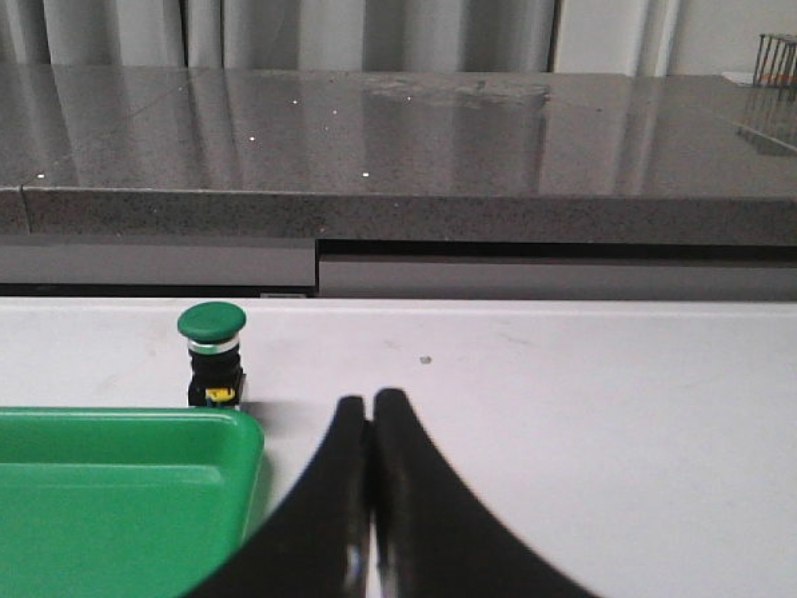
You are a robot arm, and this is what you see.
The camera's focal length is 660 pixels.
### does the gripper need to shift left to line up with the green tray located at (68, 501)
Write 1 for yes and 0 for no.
1

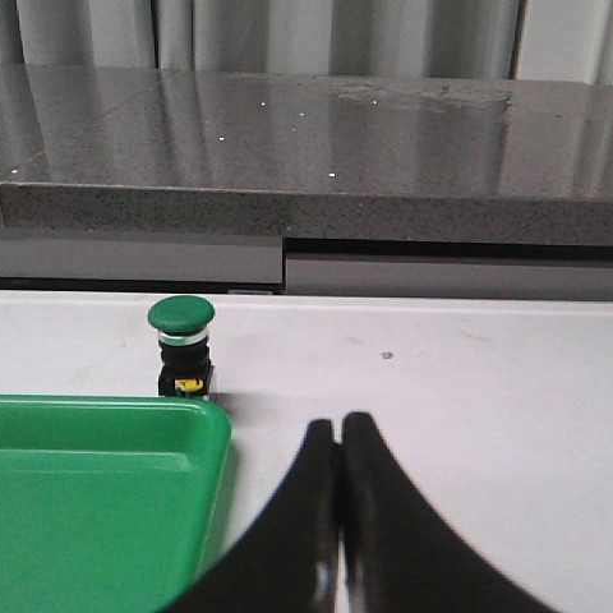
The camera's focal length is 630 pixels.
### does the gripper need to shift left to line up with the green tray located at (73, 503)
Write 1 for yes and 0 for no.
1

